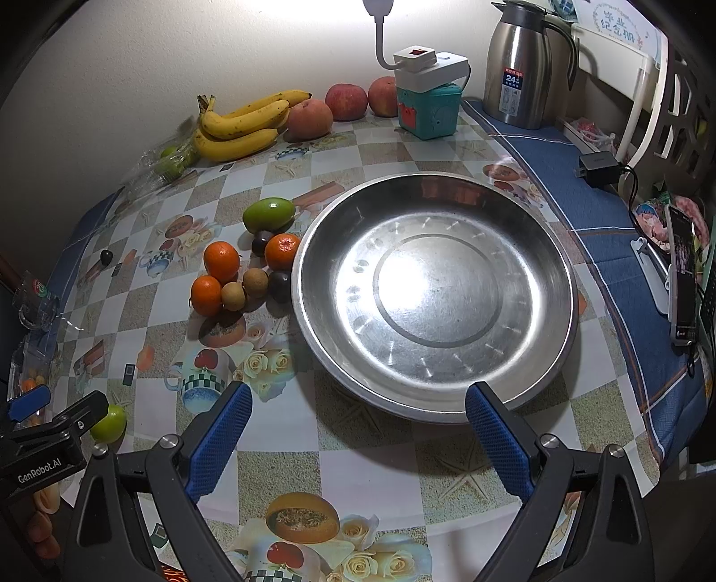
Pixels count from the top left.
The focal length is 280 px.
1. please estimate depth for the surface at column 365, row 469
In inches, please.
6.5 inches
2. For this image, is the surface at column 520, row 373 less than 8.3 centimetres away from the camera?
no
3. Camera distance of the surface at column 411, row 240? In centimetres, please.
25.4 centimetres
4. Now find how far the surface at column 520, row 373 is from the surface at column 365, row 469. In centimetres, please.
13.1 centimetres
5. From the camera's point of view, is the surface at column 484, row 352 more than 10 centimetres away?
yes
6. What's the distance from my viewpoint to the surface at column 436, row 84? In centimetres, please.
26.1 centimetres
